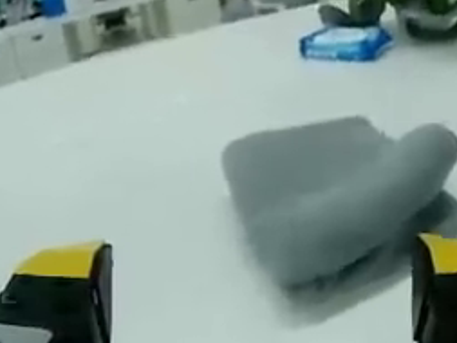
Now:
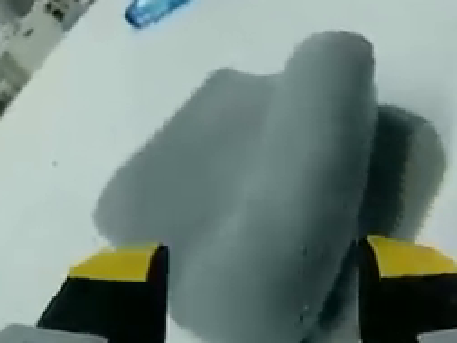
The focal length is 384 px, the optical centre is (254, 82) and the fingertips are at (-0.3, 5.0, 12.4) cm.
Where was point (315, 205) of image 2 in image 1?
[379, 210]
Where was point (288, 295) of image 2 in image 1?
[332, 247]
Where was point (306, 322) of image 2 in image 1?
[333, 268]
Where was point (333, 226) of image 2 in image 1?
[380, 227]
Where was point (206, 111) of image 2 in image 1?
[335, 134]
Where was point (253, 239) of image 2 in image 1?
[326, 214]
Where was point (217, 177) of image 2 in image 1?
[325, 173]
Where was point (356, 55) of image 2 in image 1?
[449, 150]
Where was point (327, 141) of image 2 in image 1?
[401, 188]
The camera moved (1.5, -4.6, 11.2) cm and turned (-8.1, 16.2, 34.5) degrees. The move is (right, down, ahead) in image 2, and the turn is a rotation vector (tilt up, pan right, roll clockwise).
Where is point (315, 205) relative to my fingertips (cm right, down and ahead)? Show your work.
Match in image 1: (379, 210)
Lens distortion: large, but it has little effect on this depth
Without the rotation = (379, 210) rotated by (8.1, -16.2, -34.5) degrees = (301, 95)
Shift in y = 95 − 205 = -110 px
Pixels from centre = 95 − 82 = 13 px
Depth = (focal length × move down − pixels from centre × move ahead) / shift = (384 × (-4.6) − 13 × 11.2) / (-110) = (-1766.4 − 145.6) / (-110) = -1912 / (-110) = 17.4 cm
Right of the camera ≈ 2.9 cm
Down from the camera ≈ 5.8 cm
Offset = (right, down, depth) − fingertips = (2.9, 5.8, 17.4) − (-0.3, 5.0, 12.4) = (3.2, 0.8, 5.0) cm
Is that point where the fingertips would close? no
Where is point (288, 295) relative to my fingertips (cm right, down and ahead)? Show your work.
Match in image 1: (332, 247)
Lens distortion: too large to triangulate
Depth by eye ≈ 15.0 cm
Right of the camera ≈ 1.5 cm
Down from the camera ≈ 9.3 cm
Offset = (right, down, depth) − fingertips = (1.5, 9.3, 15.0) − (-0.3, 5.0, 12.4) = (1.8, 4.3, 2.6) cm
Is that point where the fingertips would close? no
